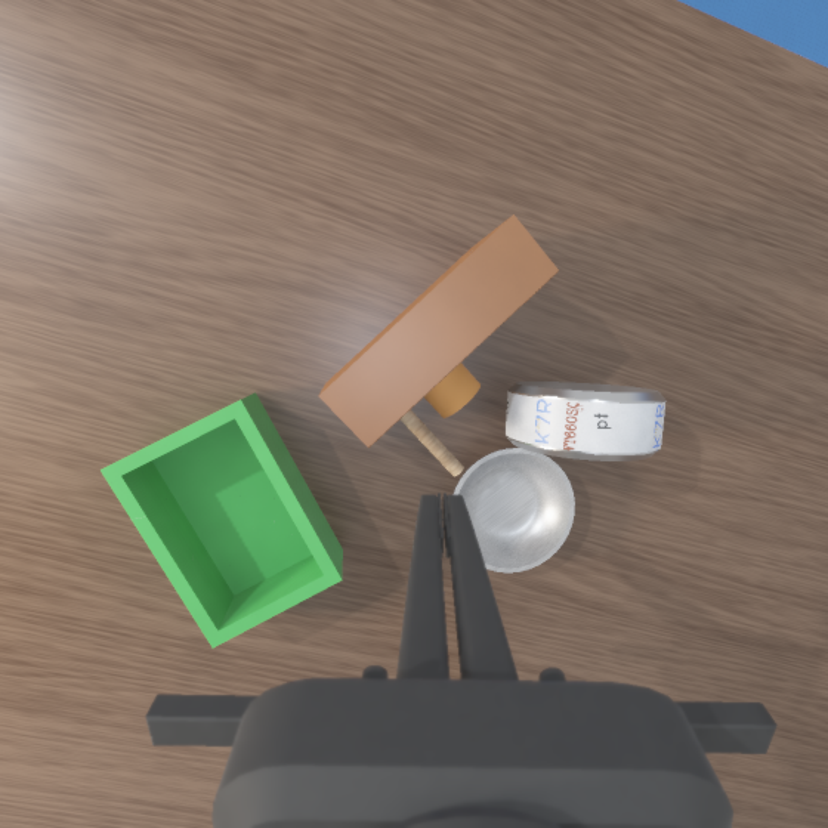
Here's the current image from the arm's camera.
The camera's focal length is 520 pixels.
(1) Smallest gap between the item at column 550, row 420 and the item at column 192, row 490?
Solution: 12.0 cm
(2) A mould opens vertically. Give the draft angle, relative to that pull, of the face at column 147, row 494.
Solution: 0 degrees
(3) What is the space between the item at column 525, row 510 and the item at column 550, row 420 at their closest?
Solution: 0.5 cm
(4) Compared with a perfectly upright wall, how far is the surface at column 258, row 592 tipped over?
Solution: 1 degree
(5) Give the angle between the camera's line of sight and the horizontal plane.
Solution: 80 degrees
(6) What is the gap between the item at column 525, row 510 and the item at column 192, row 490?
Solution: 6.9 cm
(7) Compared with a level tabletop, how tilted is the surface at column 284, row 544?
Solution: 0 degrees
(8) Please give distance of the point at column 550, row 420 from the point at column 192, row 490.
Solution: 21.4 cm
